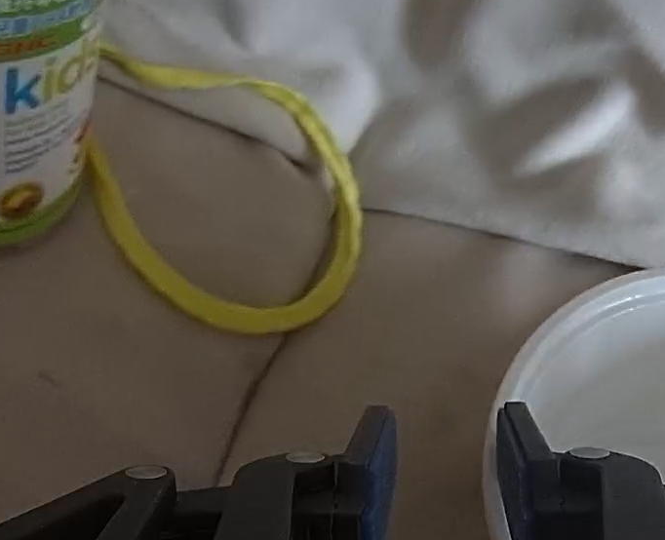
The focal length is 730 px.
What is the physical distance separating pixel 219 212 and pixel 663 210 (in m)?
0.20

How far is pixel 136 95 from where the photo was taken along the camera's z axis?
0.32 m

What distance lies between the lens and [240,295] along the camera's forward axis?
270mm

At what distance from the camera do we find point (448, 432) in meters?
0.24

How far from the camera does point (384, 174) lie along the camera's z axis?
336 mm

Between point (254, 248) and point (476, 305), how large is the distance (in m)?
0.09

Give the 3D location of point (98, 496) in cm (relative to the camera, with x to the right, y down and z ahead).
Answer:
(-3.2, 3.0, 9.1)

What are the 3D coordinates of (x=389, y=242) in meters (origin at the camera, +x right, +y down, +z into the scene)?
(0.024, -0.012, 0.308)

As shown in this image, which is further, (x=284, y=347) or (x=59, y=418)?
(x=284, y=347)

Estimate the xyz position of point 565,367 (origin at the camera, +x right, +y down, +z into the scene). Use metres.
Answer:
(0.054, 0.023, 0.164)

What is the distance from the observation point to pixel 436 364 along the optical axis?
26.1cm

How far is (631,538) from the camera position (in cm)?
7.7

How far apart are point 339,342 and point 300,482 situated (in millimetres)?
167

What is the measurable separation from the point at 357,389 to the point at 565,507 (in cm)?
15.5

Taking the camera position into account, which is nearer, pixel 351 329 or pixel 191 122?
pixel 351 329

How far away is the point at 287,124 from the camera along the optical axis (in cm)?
32.6

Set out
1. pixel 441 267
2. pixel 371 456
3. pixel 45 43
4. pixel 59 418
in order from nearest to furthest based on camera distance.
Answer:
pixel 371 456
pixel 45 43
pixel 59 418
pixel 441 267

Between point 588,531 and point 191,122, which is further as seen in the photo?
point 191,122

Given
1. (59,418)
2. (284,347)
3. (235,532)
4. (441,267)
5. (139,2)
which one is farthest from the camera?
(139,2)

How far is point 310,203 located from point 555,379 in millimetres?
168

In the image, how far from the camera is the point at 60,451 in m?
0.21

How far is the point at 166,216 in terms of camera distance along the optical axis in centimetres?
28.4
